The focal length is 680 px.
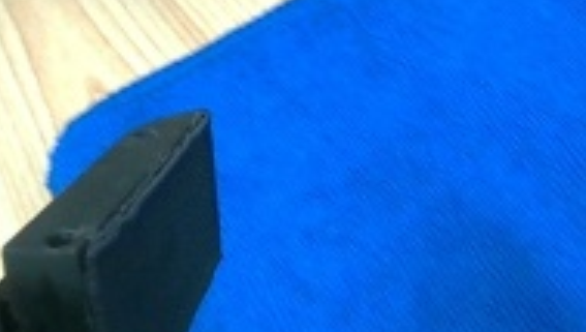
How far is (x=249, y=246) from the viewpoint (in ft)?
0.54

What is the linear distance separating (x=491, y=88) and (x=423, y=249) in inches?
1.81

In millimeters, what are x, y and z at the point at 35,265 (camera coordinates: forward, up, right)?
(68, -9, -23)

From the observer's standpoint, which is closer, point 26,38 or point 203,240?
point 203,240

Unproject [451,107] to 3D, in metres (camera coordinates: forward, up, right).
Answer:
(0.167, 0.015, 0.040)

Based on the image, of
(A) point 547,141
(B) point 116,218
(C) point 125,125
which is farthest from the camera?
(C) point 125,125

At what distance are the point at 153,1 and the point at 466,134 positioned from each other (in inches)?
3.97

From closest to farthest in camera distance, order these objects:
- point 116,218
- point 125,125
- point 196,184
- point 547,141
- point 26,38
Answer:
point 116,218, point 196,184, point 547,141, point 125,125, point 26,38

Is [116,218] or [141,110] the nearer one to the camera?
[116,218]

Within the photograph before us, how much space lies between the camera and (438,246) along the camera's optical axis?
0.503ft

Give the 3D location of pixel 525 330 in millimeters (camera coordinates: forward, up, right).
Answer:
(142, -35, 50)

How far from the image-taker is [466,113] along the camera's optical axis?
166 mm

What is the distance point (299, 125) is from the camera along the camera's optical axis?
0.572 ft

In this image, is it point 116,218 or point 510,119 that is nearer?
point 116,218

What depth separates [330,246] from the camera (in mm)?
159

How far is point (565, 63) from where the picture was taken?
16.6 centimetres

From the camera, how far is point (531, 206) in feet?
0.50

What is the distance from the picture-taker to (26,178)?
0.606 feet

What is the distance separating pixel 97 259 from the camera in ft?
0.23

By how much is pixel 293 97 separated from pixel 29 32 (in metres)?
0.08

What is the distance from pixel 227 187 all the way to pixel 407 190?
0.04 m

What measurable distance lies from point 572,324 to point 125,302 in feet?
0.34
